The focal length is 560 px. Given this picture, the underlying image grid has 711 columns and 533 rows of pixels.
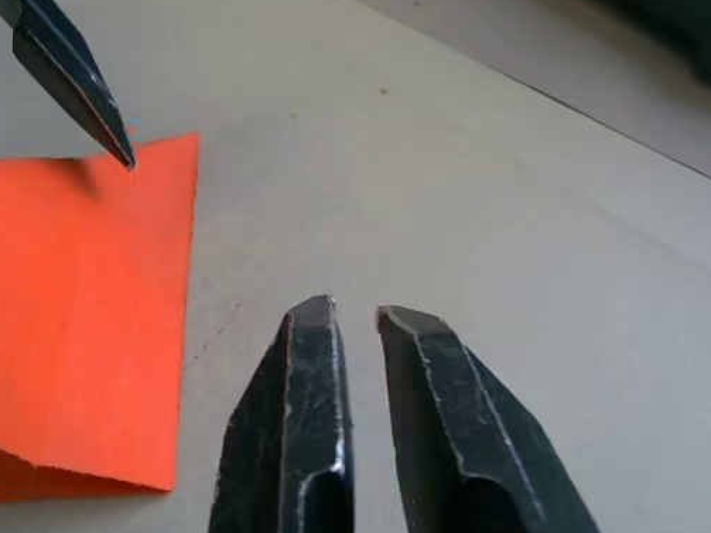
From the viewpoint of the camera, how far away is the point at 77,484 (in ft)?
0.463

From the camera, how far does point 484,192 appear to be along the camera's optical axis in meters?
0.228

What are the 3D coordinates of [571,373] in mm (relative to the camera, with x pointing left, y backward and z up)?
(-70, -183, -35)

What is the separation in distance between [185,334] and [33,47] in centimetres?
10.4

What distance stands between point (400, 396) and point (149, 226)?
136 mm

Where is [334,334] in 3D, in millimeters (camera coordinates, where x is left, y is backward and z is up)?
(3, -79, -10)

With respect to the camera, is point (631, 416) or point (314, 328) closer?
point (314, 328)

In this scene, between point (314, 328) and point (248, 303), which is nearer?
point (314, 328)

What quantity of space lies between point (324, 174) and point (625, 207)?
12.6cm

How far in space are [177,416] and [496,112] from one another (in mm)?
196

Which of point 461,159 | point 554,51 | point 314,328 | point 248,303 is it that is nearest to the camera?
point 314,328

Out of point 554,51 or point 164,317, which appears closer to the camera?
point 164,317

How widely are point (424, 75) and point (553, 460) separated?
239mm

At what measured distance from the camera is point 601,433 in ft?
0.563

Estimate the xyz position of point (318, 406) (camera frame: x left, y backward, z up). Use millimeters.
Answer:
(4, -66, -17)

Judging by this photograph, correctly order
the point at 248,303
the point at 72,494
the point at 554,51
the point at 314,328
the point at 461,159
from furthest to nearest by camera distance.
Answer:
1. the point at 554,51
2. the point at 461,159
3. the point at 248,303
4. the point at 72,494
5. the point at 314,328

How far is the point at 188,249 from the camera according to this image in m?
0.191

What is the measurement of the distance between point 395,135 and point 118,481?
0.563 ft

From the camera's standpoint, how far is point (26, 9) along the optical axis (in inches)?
6.37

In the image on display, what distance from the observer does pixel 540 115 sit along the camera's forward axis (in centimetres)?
26.5

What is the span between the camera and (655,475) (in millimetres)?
166

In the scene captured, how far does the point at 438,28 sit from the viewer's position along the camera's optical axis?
0.302 meters

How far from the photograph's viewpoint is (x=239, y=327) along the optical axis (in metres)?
0.177
